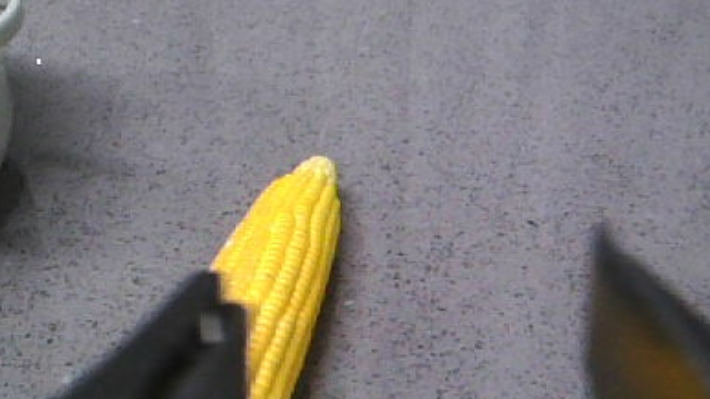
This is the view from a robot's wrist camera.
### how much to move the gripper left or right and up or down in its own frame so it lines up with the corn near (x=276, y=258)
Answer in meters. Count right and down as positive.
[-0.053, 0.127]

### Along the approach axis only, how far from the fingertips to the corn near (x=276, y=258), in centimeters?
22.4

